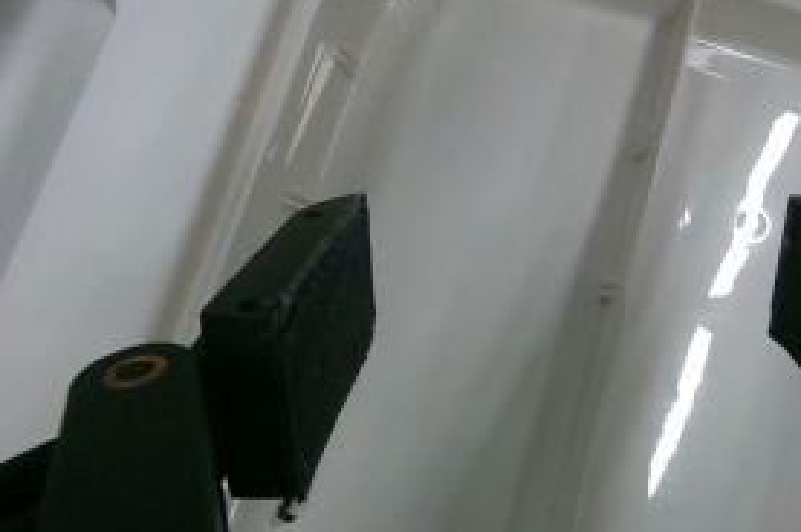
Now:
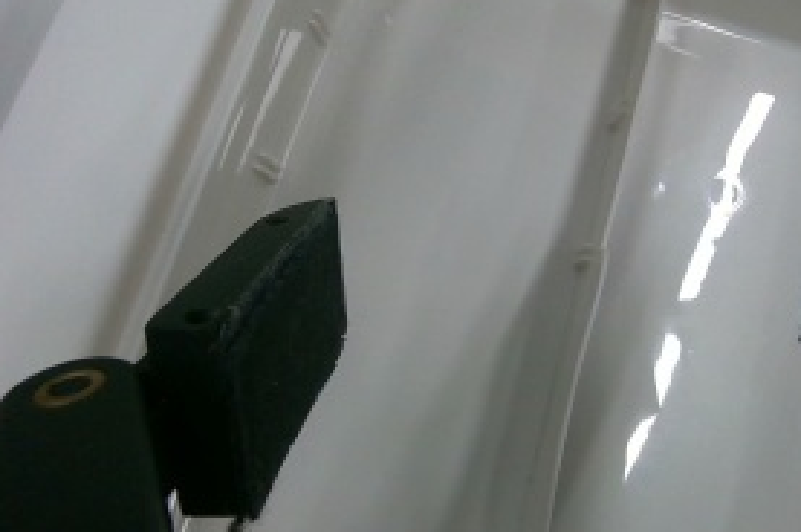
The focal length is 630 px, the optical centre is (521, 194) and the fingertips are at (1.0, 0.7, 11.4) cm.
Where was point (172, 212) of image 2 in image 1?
[220, 215]
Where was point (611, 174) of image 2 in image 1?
[637, 204]
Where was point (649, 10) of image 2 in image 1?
[676, 38]
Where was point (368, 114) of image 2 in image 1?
[398, 137]
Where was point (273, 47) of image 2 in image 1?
[308, 70]
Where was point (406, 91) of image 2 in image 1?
[434, 116]
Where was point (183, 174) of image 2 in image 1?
[228, 183]
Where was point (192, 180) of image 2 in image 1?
[237, 190]
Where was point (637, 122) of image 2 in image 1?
[665, 143]
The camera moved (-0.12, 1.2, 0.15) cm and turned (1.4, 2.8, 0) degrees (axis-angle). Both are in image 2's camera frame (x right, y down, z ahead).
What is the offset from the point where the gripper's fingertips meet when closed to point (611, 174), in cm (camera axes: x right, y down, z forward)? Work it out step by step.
In image 1: (637, 204)
Lens distortion: small
With the camera's turn undone = (637, 204) rotated by (-1.4, -2.8, 0) degrees = (605, 219)
Parallax in y = 219 - 174 = 45 px
Pixels from centre = 219 - 194 = 25 px
Depth = (focal length * move down - pixels from centre * move ahead) / parallax = (630 * 1.2 - 25 * 0.15) / 45 = (756 - 3.75) / 45 = 752.25 / 45 = 16.7 cm
Right of the camera = (x - centre x) * depth / focal length = (611 - 521) * 16.7 / 630 = 2.4 cm
Down from the camera = (y - centre y) * depth / focal length = (174 - 194) * 16.7 / 630 = -0.5 cm
Offset = (right, down, depth) - fingertips = (2.4, -0.5, 16.7) - (1.0, 0.7, 11.4) = (1.4, -1.2, 5.3) cm
Between the fingers? no
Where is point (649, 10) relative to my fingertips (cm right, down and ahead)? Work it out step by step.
In image 1: (676, 38)
Lens distortion: small
With the camera's turn undone = (676, 38) rotated by (-1.4, -2.8, 0) degrees = (643, 56)
Parallax in y = 56 - 10 = 46 px
Pixels from centre = 56 - 194 = -138 px
Depth = (focal length * move down - pixels from centre * move ahead) / parallax = (630 * 1.2 - (-138) * 0.15) / 46 = (756 - (-20.7)) / 46 = 776.7 / 46 = 16.9 cm
Right of the camera = (x - centre x) * depth / focal length = (649 - 521) * 16.9 / 630 = 3.4 cm
Down from the camera = (y - centre y) * depth / focal length = (10 - 194) * 16.9 / 630 = -4.9 cm
Offset = (right, down, depth) - fingertips = (3.4, -4.9, 16.9) - (1.0, 0.7, 11.4) = (2.4, -5.6, 5.5) cm
Between the fingers? no
